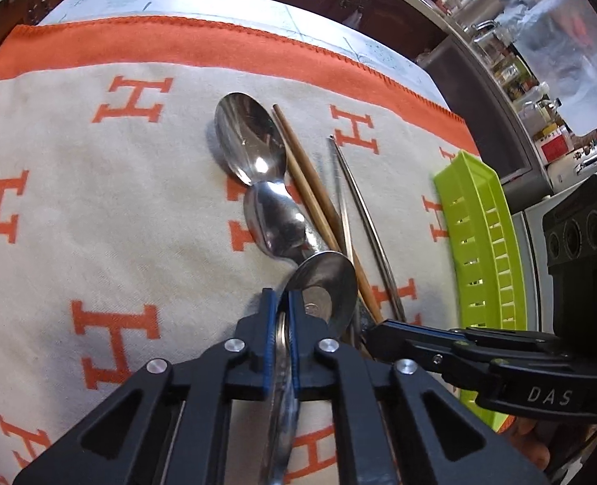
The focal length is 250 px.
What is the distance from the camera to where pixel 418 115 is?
0.268m

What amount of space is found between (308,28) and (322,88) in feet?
0.473

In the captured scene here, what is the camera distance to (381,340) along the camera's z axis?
0.390ft

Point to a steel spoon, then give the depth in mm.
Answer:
[322,293], 132 mm

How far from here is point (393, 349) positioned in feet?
0.375

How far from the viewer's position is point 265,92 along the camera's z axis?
16.3cm

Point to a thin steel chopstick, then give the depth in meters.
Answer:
(366, 219), 0.169 meters

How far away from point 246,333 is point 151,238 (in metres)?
0.065

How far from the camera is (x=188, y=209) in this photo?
0.120 m

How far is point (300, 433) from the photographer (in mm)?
113

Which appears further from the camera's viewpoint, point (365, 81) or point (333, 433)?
point (365, 81)

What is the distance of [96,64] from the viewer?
10.6 centimetres

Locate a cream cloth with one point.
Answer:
[82,214]

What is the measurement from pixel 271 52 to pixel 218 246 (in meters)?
0.183

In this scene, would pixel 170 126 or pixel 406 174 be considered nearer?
pixel 170 126

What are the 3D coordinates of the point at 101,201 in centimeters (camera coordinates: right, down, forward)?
(-9.9, -1.9, 9.9)

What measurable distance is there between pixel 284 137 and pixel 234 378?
0.144 meters

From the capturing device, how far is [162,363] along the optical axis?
66 mm

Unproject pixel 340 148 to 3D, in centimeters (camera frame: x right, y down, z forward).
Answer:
(3.2, -7.0, 18.0)
